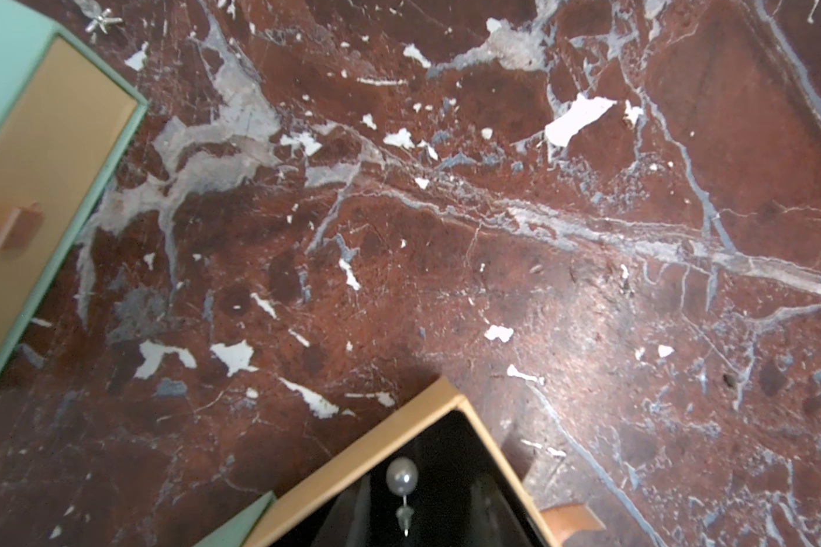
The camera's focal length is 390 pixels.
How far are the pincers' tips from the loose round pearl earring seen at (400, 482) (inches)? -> 0.2 in
